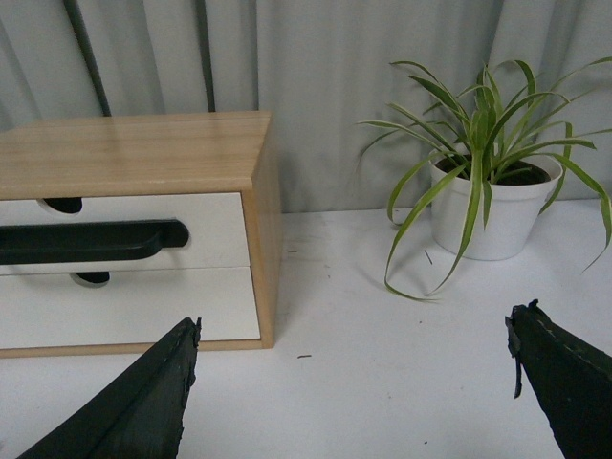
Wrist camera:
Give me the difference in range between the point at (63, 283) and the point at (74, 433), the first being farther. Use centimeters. 32.3cm behind.
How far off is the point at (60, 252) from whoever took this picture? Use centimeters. The depth is 32.2cm.
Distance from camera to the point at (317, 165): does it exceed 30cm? Yes.
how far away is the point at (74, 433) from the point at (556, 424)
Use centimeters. Best guess: 9.8cm.
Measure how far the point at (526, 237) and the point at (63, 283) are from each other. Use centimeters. It comes to 62.5cm.
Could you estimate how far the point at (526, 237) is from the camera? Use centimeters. Approximately 58.7cm.
